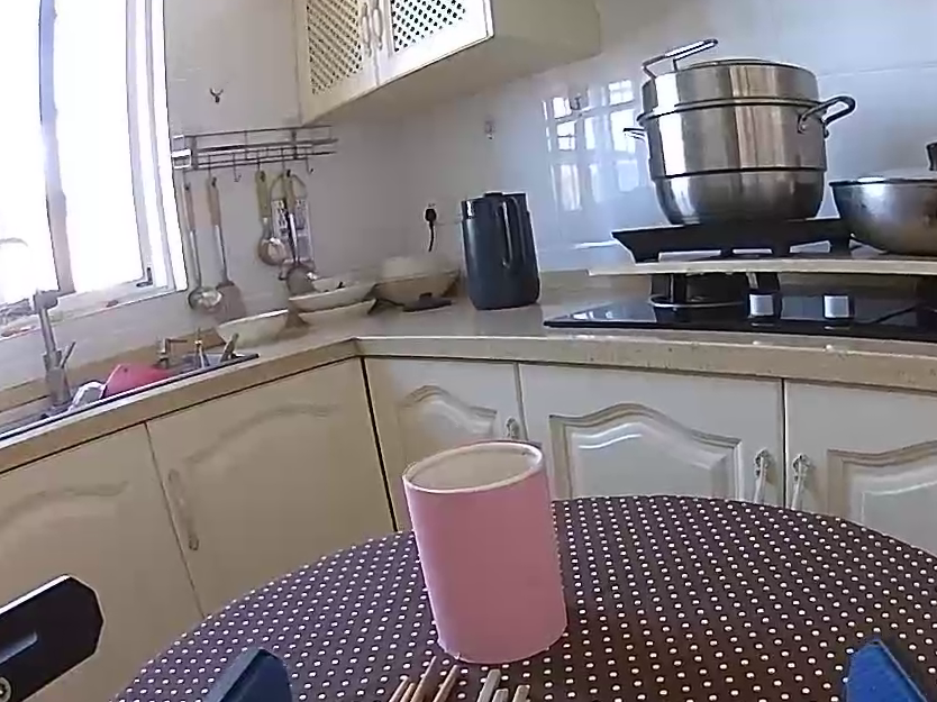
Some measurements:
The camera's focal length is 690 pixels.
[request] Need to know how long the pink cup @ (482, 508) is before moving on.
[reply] ~135 millimeters
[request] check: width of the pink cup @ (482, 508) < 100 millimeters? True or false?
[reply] true
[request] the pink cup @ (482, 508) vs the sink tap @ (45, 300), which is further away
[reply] the sink tap
